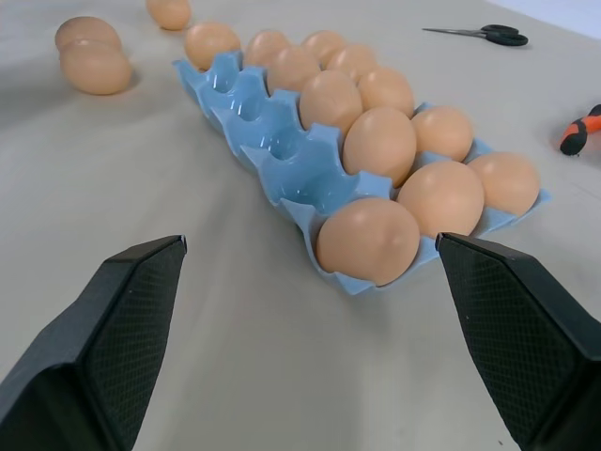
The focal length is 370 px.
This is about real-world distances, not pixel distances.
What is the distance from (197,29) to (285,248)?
23.0 cm

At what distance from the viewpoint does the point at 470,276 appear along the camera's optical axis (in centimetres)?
8.7

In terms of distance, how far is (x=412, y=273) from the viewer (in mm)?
194

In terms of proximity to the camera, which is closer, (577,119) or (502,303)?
(502,303)

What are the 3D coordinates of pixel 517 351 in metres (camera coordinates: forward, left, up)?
(0.069, -0.042, -0.024)

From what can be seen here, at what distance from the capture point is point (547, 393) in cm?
6.1

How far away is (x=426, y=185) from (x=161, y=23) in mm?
347

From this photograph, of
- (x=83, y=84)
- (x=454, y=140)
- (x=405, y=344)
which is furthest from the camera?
(x=83, y=84)

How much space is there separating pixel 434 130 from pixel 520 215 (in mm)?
67

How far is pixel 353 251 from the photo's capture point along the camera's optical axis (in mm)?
158

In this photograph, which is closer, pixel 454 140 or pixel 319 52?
pixel 454 140

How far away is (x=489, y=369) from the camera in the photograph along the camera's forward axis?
0.256 feet

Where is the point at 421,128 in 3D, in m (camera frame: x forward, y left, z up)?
(0.220, -0.075, 0.057)

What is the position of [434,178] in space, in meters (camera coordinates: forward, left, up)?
(0.184, -0.069, 0.023)

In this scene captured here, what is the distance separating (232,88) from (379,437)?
231 mm

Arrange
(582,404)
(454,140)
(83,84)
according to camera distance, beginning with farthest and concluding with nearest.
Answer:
1. (83,84)
2. (454,140)
3. (582,404)

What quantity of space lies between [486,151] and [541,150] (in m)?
0.102

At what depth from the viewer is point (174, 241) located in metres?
0.094

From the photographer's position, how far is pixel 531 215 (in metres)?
0.238

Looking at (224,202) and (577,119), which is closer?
(224,202)

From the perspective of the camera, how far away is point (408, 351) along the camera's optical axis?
0.525 feet

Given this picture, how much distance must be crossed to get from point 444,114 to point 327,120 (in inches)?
2.77

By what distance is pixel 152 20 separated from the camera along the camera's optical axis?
1.387ft
